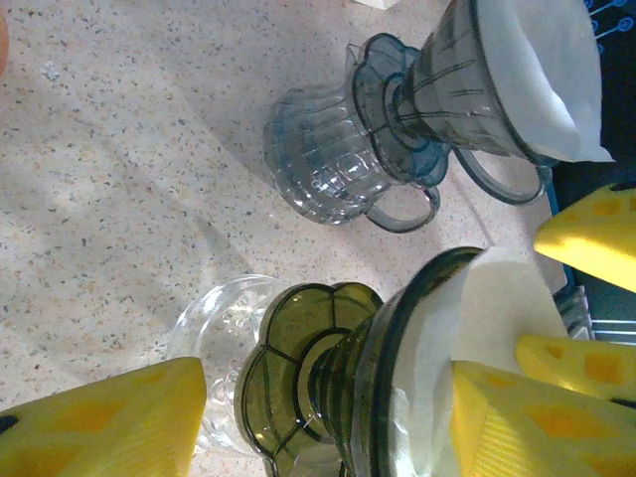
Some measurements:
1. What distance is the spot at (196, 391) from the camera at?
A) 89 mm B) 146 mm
A
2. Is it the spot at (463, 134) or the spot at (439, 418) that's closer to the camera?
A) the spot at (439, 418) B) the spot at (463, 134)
A
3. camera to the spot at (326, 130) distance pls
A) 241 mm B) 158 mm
A
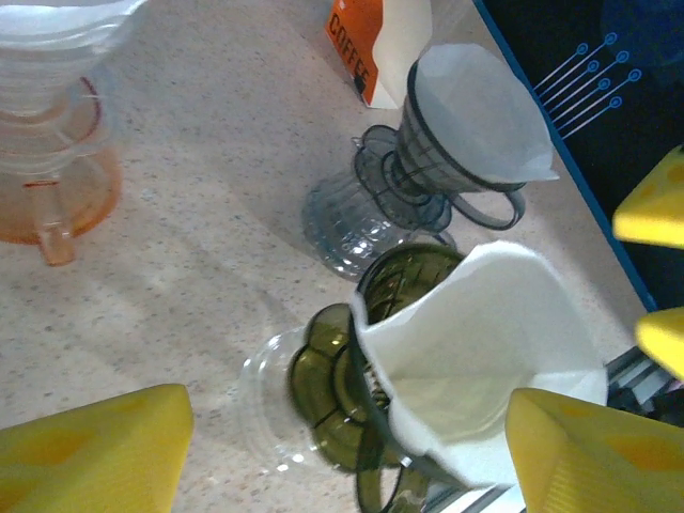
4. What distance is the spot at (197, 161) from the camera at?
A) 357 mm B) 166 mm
A
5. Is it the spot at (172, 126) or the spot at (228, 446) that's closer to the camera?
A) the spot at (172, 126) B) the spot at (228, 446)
B
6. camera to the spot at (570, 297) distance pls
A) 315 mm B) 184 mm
B
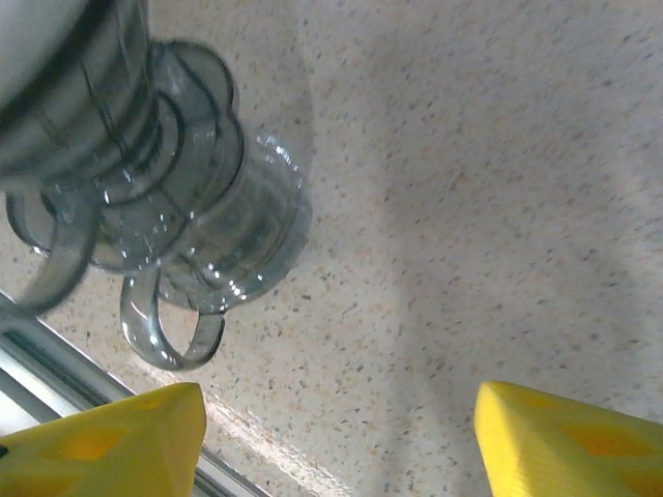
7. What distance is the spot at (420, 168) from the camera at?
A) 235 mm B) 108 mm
A
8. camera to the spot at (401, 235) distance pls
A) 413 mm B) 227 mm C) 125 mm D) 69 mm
B
